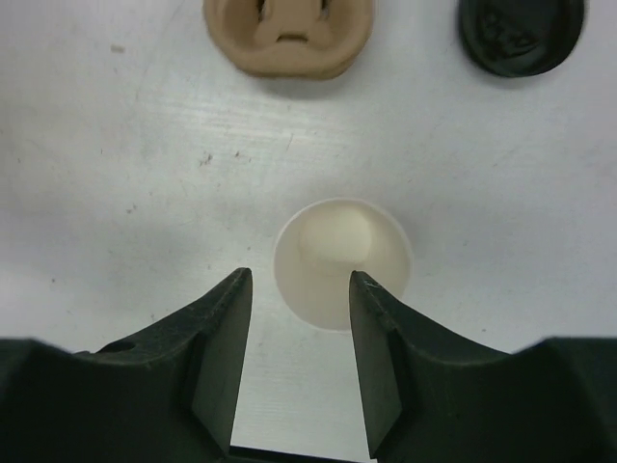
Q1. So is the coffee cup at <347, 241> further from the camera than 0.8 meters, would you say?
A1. nope

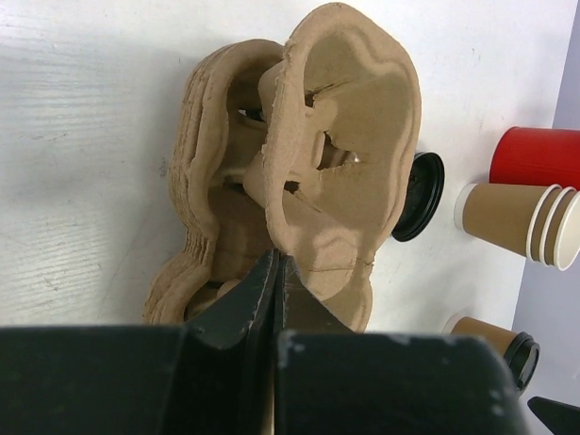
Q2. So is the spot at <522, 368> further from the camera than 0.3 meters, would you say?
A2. yep

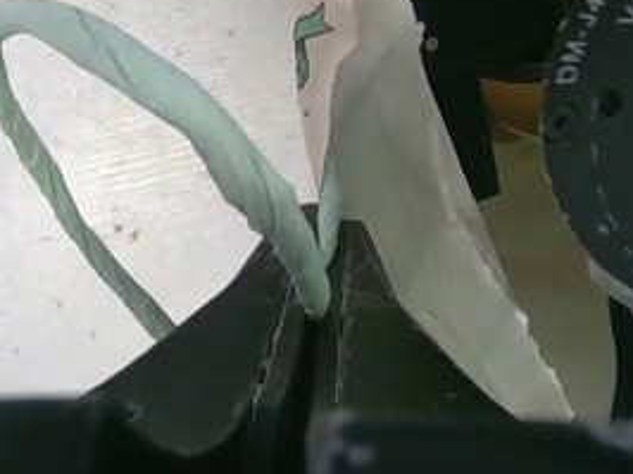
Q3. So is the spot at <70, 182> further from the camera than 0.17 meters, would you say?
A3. yep

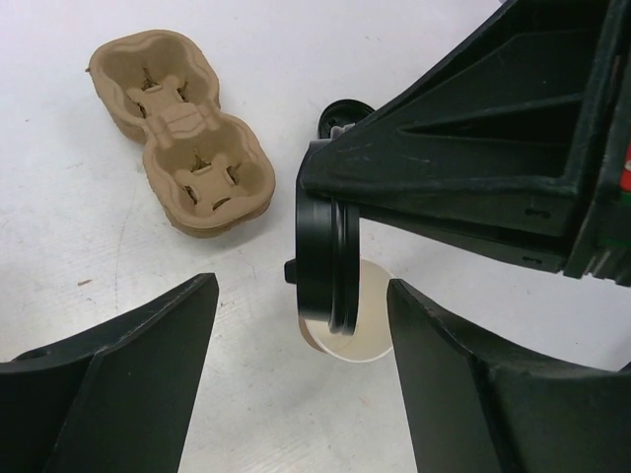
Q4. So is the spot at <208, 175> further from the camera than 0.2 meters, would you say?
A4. yep

